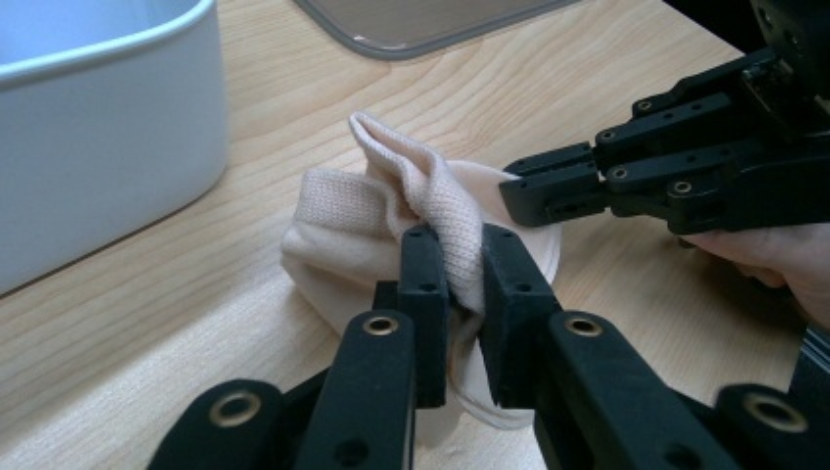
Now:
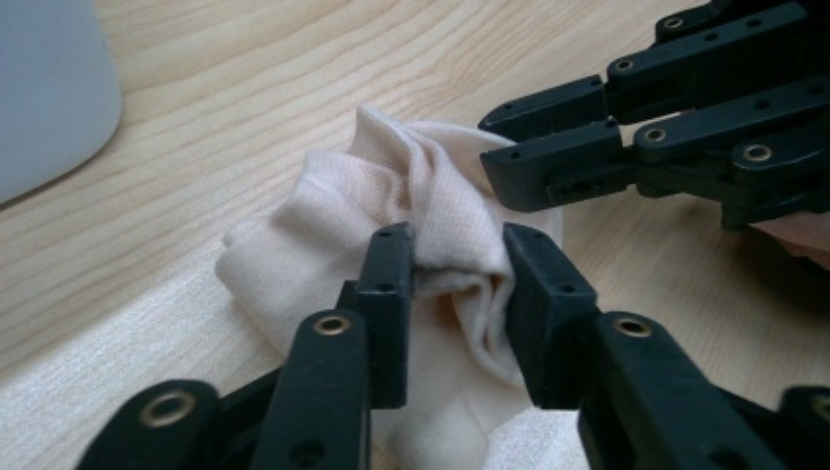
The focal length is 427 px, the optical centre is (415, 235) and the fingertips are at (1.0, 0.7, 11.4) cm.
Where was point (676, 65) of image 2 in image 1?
[644, 136]
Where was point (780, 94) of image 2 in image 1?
[703, 153]
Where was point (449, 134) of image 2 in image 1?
[469, 169]
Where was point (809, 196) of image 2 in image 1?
[720, 218]
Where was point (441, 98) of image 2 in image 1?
[462, 151]
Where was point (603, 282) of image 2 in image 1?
[594, 297]
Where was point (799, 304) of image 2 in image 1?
[758, 321]
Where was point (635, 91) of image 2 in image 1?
[616, 153]
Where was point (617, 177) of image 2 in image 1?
[596, 202]
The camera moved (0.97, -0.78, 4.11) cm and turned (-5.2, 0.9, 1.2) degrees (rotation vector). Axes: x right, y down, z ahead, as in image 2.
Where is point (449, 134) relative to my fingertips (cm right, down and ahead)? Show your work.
In image 1: (469, 169)
Lens distortion: small, but the parallax is too slight for a reliable depth
Depth by eye ~ 12.7 cm
Right of the camera = (x - centre x) * depth / focal length = (449 - 415) * 12.7 / 427 = 1.0 cm
Down from the camera = (y - centre y) * depth / focal length = (134 - 235) * 12.7 / 427 = -3.0 cm
From the fingertips = (right, down, depth) - fingertips = (1.0, -3.0, 12.7) - (1.0, 0.7, 11.4) = (0.0, -3.7, 1.3) cm
Is that point where the fingertips would close? no
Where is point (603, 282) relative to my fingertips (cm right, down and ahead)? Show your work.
In image 1: (594, 297)
Lens distortion: small
With the camera's turn undone = (594, 297) rotated by (5.2, -0.9, -1.2) degrees = (586, 254)
Shift in y = 254 - 282 = -28 px
Pixels from centre = 254 - 235 = 19 px
Depth = (focal length * move down - pixels from centre * move ahead) / shift = (427 * (-0.78) - 19 * 4.11) / (-28) = (-333.06 - 78.09) / (-28) = -411.15 / (-28) = 14.7 cm
Right of the camera = (x - centre x) * depth / focal length = (603 - 415) * 14.7 / 427 = 6.5 cm
Down from the camera = (y - centre y) * depth / focal length = (282 - 235) * 14.7 / 427 = 1.6 cm
From the fingertips = (right, down, depth) - fingertips = (6.5, 1.6, 14.7) - (1.0, 0.7, 11.4) = (5.5, 0.9, 3.3) cm
Is that point where the fingertips would close? no
